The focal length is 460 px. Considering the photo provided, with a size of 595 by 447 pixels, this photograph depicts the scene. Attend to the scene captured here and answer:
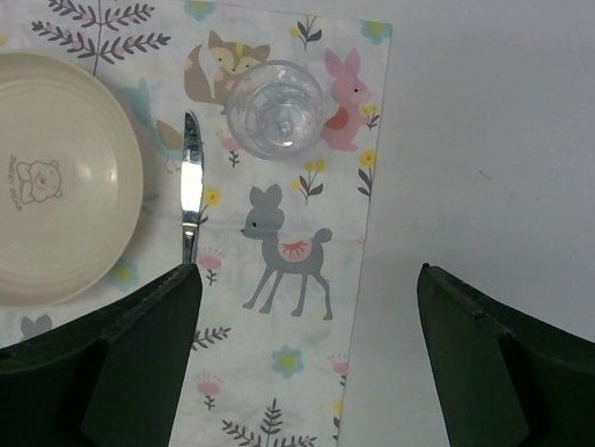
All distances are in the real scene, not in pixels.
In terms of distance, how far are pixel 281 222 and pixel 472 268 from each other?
0.15 metres

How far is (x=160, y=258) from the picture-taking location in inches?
14.49

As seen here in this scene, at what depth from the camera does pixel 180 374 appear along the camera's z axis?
129mm

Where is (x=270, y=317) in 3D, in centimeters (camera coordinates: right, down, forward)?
(-2.1, 7.5, 36.5)

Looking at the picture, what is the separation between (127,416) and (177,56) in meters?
0.32

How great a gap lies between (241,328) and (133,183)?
5.57 inches

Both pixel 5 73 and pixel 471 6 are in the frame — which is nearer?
pixel 471 6

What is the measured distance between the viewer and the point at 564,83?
1.120 ft

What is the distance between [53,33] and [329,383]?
1.174 ft

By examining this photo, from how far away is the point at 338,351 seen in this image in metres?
0.36

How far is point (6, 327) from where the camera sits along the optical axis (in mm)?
380

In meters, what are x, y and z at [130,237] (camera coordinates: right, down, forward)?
(-0.125, 0.011, 0.343)

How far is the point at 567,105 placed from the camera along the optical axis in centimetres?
34.2

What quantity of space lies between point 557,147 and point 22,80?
42.8cm

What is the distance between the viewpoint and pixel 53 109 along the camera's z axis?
36.5 cm

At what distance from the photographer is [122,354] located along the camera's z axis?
0.301 ft

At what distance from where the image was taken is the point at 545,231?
348mm

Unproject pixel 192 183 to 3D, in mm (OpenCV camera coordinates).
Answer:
(-83, -32, 363)
